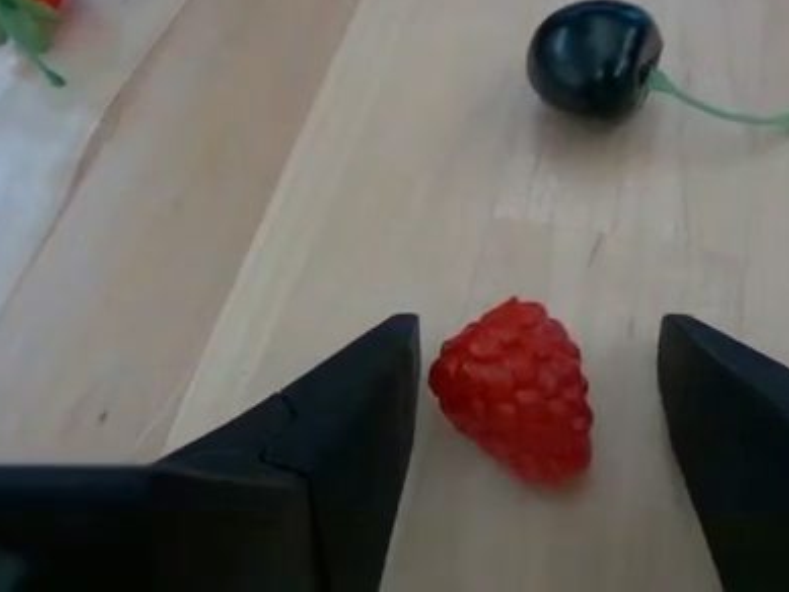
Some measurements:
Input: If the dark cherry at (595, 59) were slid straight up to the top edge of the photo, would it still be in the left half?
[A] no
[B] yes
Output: A
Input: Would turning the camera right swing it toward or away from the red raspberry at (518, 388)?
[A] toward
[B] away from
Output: A
